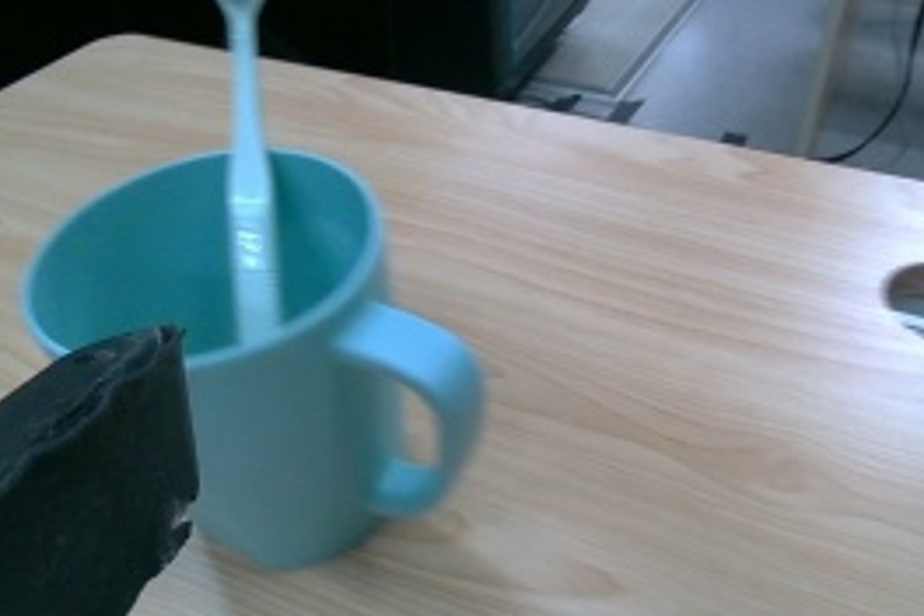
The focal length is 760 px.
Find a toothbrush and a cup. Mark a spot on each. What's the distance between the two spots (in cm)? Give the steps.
Toothbrush: at (253, 243), depth ≈ 21.1 cm
Cup: at (309, 474), depth ≈ 19.8 cm
Gap across the image ≈ 6.4 cm
Depth gap = 21.1 - 19.8 = 1.3 cm
Straight-line distance = sqrt(gap across the image^2 + depth gap^2) = sqrt(6.4^2 + 1.3^2) = 6.5 cm
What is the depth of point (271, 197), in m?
0.216
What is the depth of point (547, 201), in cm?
36.2
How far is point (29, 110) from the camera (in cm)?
46.6
